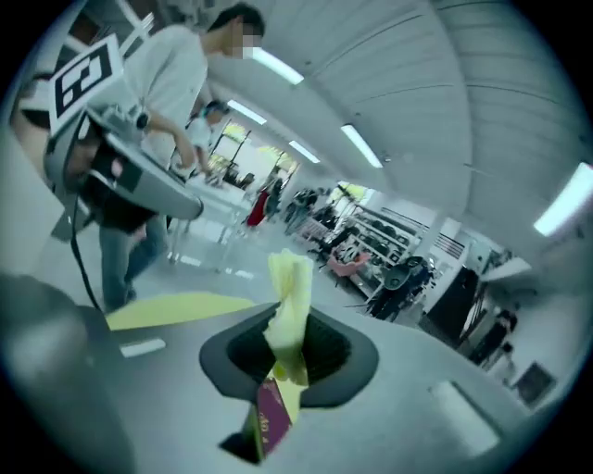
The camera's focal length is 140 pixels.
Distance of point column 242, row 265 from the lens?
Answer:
around 1751 mm
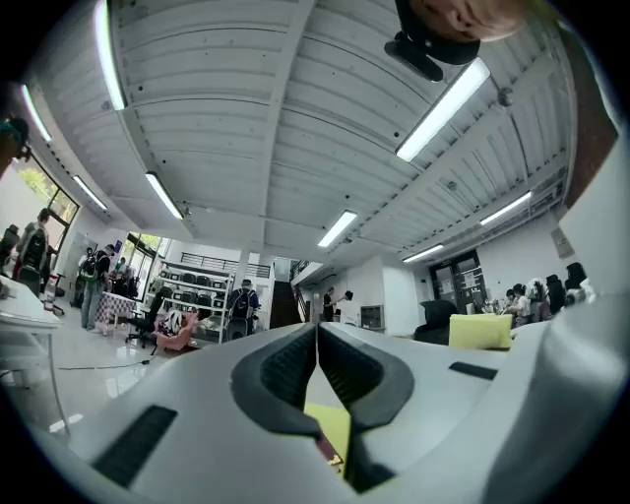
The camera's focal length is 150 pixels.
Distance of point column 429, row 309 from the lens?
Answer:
around 755 mm
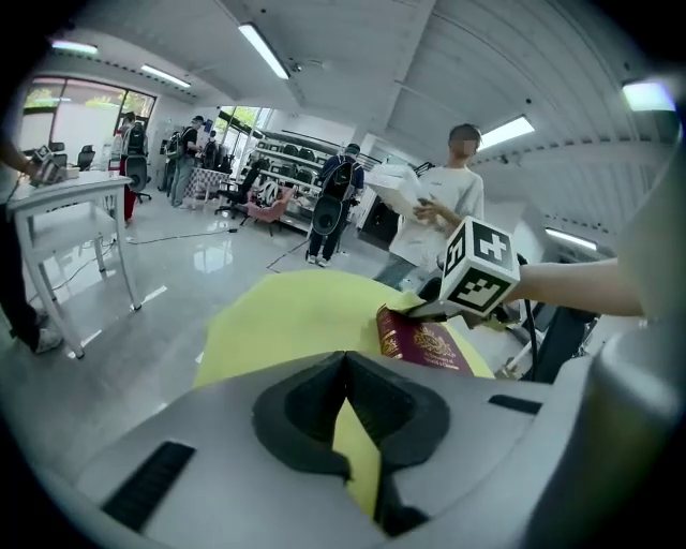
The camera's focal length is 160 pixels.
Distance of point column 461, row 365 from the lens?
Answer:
around 218 mm
